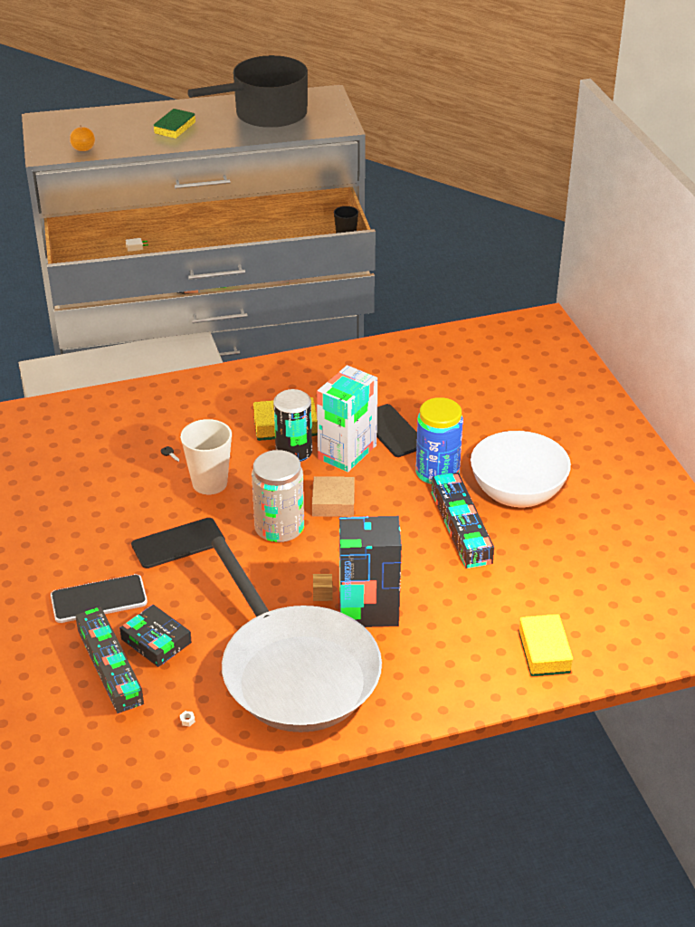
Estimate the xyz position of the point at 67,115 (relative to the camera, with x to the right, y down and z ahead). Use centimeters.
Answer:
(-76.0, -94.4, 398.8)

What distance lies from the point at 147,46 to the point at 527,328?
3.118 metres

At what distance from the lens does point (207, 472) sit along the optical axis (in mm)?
2528

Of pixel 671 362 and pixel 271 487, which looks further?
pixel 671 362

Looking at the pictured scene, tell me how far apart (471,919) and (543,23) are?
2.841 m

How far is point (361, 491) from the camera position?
2.578 meters

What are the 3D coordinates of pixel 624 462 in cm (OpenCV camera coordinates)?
(49.8, -0.2, 263.8)

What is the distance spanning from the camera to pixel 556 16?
4.525 metres

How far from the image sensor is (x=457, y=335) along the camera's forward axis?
2.943 m

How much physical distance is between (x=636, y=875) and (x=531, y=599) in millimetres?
892

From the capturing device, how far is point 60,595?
2368mm

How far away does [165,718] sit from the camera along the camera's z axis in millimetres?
2182

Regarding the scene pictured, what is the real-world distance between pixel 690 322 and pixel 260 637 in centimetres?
90.6

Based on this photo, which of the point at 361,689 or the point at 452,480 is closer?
the point at 361,689

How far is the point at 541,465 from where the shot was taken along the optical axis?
8.518ft

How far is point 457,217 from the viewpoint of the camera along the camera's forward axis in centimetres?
494.4

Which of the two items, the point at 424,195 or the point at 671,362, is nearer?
the point at 671,362
